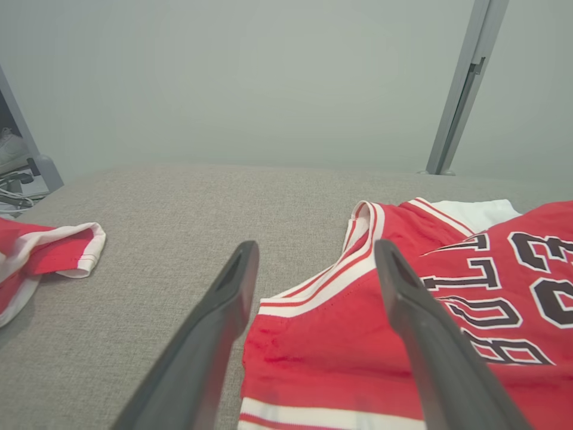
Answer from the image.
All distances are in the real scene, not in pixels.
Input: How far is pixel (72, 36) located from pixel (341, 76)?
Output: Roughly 52.9 centimeters.
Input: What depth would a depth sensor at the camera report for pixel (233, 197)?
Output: 35.1 centimeters or so.
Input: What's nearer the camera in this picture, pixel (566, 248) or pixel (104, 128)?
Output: pixel (566, 248)
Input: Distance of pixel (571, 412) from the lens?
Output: Close to 13.4 centimeters.
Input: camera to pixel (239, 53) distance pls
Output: It's roughly 60.7 centimeters from the lens.
